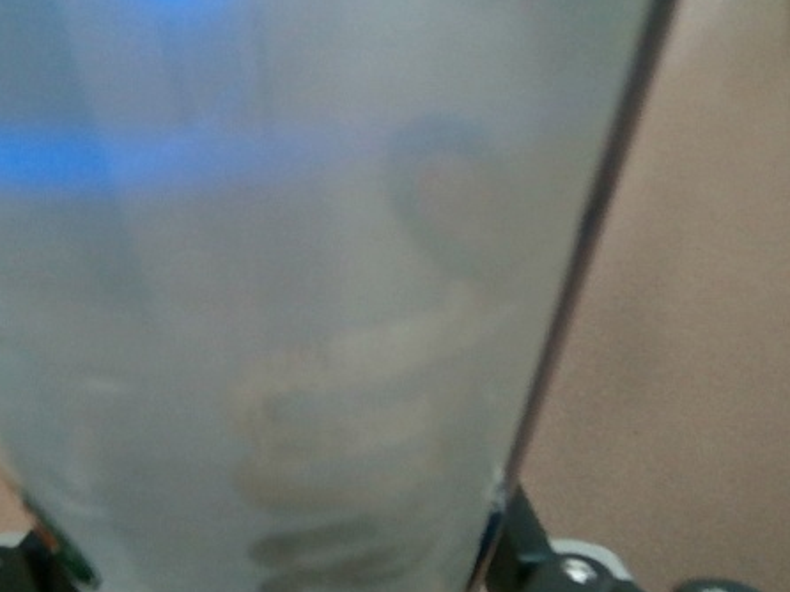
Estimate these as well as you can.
Q: What's the move from fingertips to the can at (268, 211), per gripper axis, in m?
A: left: 0.004 m / up: 0.073 m / back: 0.027 m
